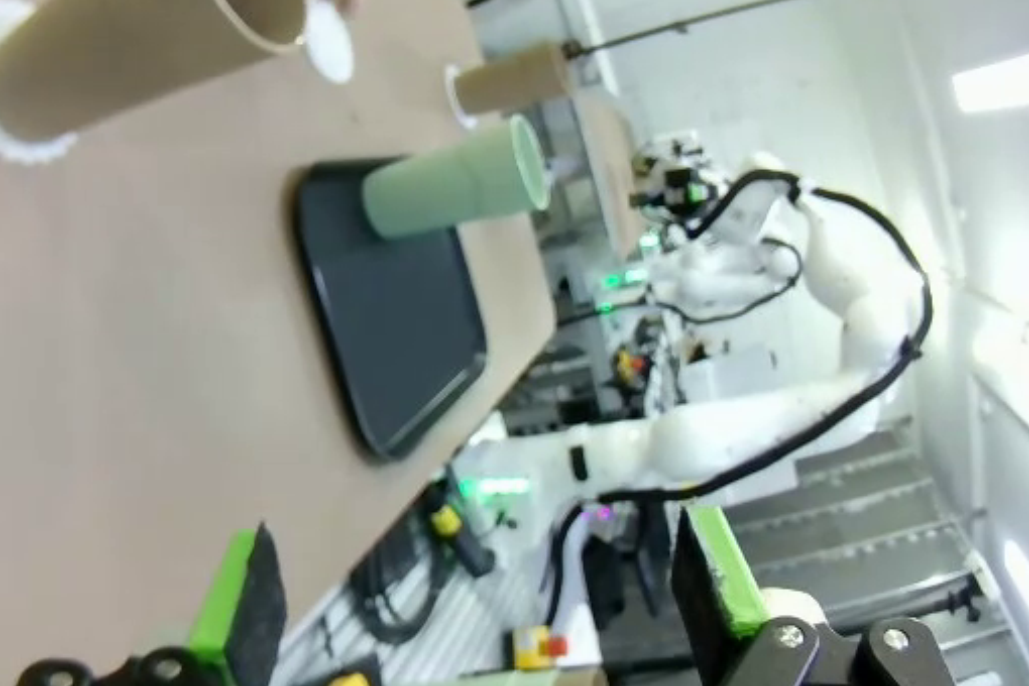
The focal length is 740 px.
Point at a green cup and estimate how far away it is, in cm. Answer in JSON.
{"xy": [485, 178], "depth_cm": 63.6}
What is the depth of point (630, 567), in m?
3.148
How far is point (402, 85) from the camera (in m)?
0.863
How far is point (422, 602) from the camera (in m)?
0.909
